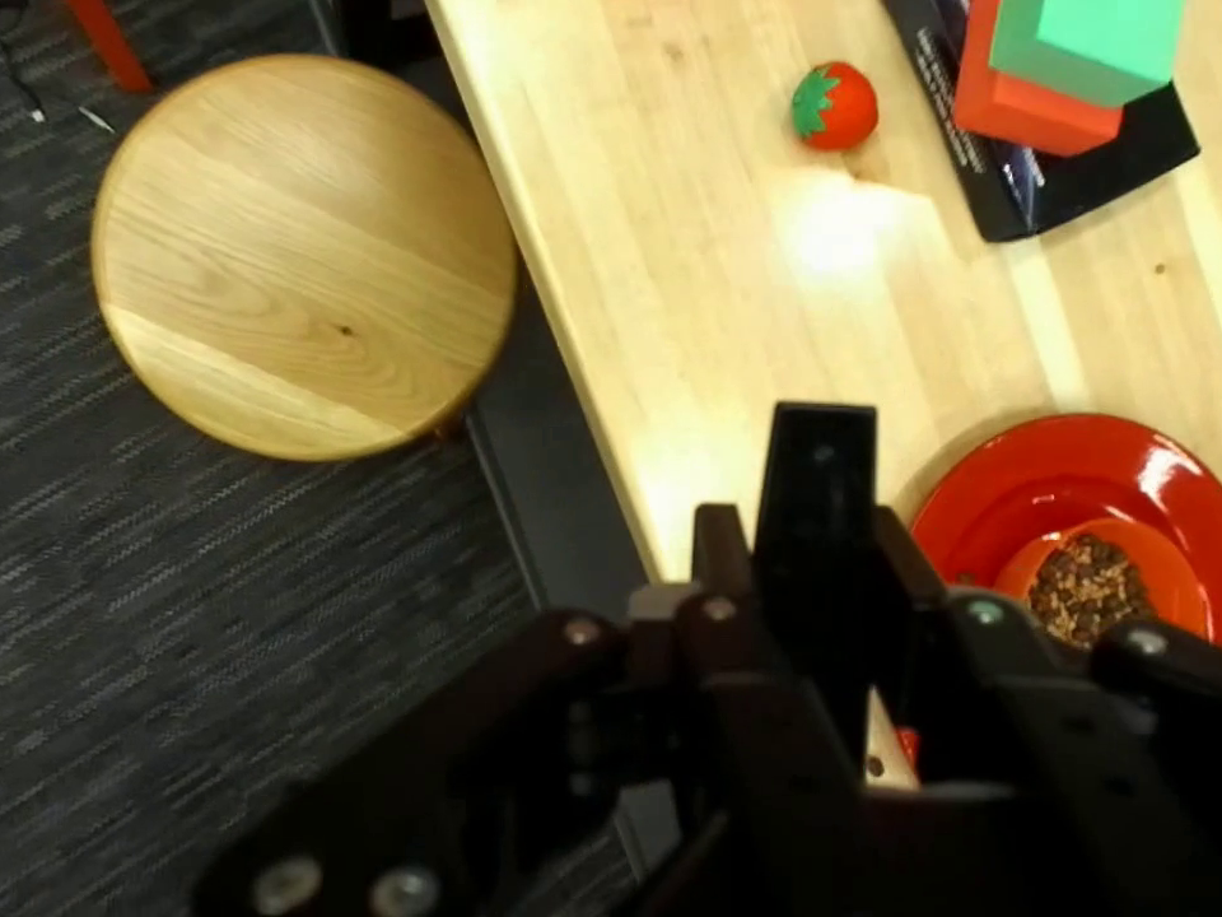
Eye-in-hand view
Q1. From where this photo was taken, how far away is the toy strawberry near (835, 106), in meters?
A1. 0.487 meters, roughly.

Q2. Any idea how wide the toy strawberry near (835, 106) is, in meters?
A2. Just about 0.046 meters.

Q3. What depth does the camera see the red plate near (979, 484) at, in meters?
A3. Close to 0.532 meters.

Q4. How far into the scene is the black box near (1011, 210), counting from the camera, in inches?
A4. 20.4 inches from the camera.

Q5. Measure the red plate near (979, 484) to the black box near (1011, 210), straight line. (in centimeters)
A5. 15.4 centimeters

